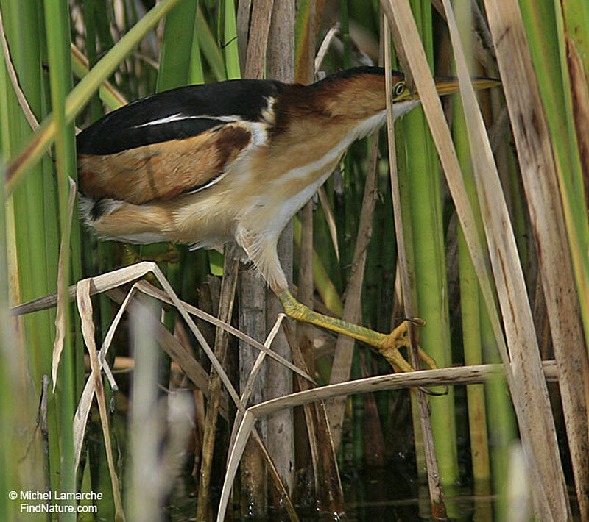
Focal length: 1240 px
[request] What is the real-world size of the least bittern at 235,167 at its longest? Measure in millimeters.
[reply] 270
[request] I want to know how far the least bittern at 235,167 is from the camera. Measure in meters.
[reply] 0.777
